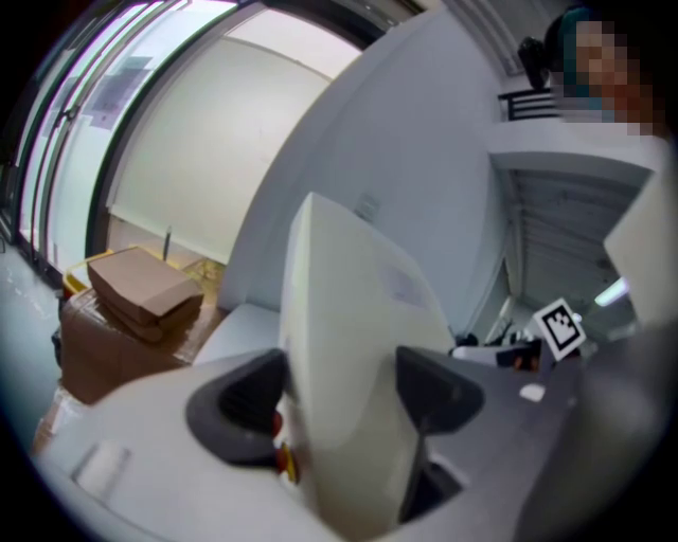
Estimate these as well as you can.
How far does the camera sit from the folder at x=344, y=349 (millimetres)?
78 mm
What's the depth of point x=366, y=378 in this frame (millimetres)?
75 mm
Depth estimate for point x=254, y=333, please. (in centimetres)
38.7 cm
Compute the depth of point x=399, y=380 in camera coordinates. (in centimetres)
7.7 cm
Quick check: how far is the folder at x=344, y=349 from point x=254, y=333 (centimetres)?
40.9 cm
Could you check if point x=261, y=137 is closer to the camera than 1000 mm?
yes
